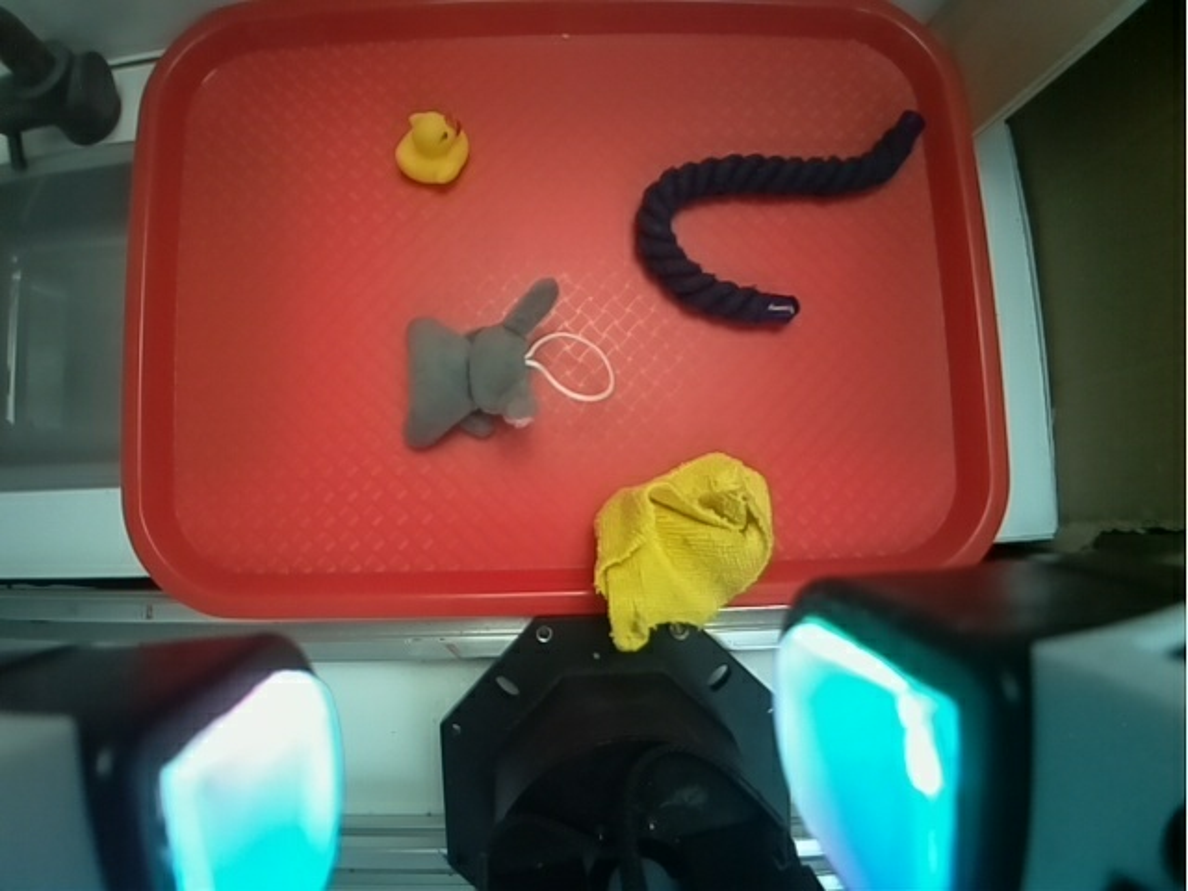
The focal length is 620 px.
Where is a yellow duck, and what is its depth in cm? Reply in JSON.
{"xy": [435, 147], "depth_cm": 28.3}
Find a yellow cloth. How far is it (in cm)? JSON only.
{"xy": [687, 537], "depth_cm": 24.5}
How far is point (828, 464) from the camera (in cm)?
29.2
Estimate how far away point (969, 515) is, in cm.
28.4
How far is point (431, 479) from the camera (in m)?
0.287
